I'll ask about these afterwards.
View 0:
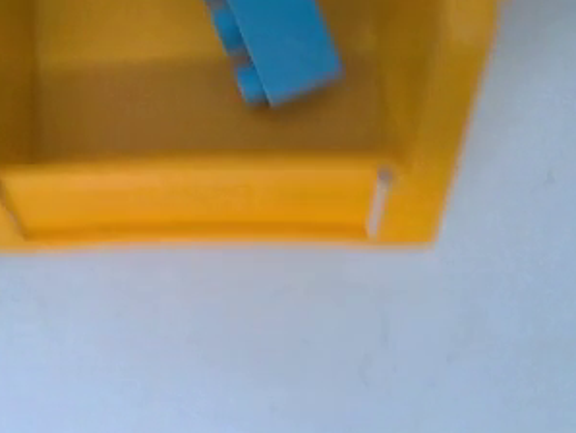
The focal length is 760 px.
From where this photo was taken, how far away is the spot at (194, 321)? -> About 224 mm.
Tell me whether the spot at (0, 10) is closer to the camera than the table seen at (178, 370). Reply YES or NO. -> YES.
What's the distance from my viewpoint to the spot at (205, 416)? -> About 224 mm.
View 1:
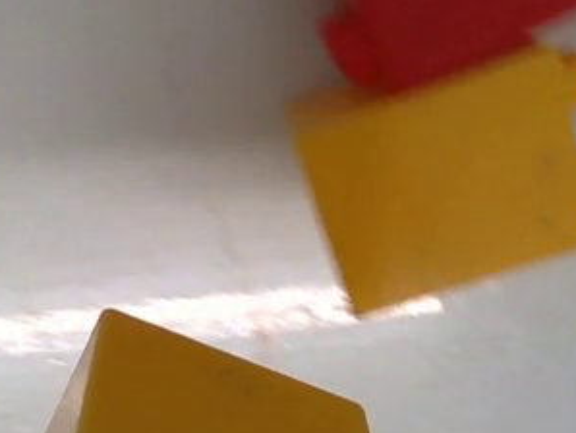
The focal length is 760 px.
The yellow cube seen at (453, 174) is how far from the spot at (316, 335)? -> About 55 mm.
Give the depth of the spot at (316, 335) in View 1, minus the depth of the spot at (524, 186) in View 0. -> -63 mm.
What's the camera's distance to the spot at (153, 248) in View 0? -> About 224 mm.
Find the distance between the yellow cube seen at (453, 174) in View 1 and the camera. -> About 118 mm.
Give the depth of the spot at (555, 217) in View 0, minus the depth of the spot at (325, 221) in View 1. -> 104 mm.
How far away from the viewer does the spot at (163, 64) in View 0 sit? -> About 222 mm.
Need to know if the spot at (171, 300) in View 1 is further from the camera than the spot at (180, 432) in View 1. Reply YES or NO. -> YES.
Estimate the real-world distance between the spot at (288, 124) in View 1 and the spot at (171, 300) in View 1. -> About 43 mm.
